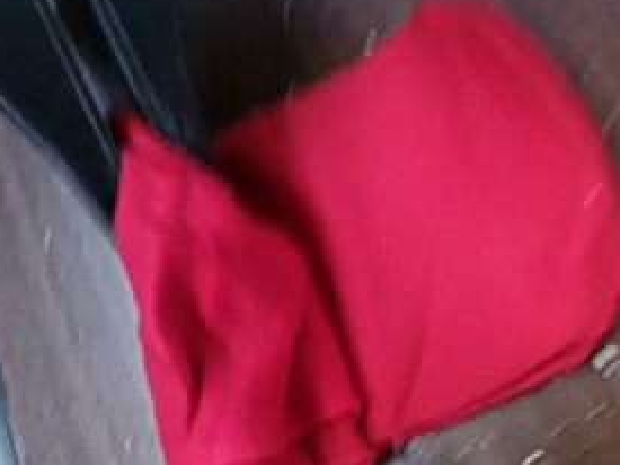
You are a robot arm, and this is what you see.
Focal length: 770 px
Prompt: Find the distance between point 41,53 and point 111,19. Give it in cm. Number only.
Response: 1.5

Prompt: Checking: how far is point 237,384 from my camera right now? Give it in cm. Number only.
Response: 13.9

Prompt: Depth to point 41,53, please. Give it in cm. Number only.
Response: 13.2

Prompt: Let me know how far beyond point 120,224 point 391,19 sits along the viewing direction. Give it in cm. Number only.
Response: 4.1

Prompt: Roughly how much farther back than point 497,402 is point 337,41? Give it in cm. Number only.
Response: 3.7

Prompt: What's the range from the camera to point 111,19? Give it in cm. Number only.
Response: 13.5

